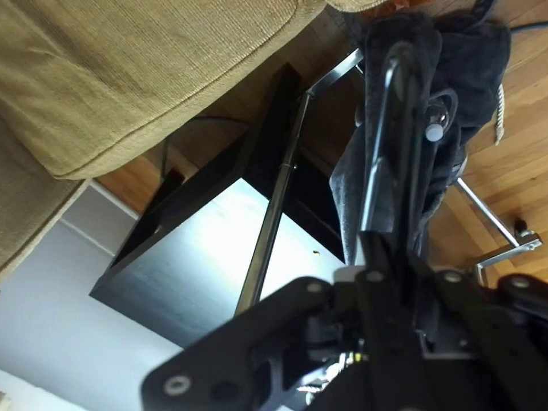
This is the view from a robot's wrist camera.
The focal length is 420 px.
How far away does the tan sofa at pixel (x=133, y=86) sit from the point where this was shot?
About 56.1 cm
Could you estimate how far the black desk at pixel (x=190, y=279) is from the camera?
About 85.7 cm
Judging by depth only, is the point at (x=251, y=45) nearer to the viewer than the point at (x=35, y=376)?
Yes
Of the two, the point at (x=131, y=131) and the point at (x=362, y=92), which is closest to the camera?
The point at (x=131, y=131)
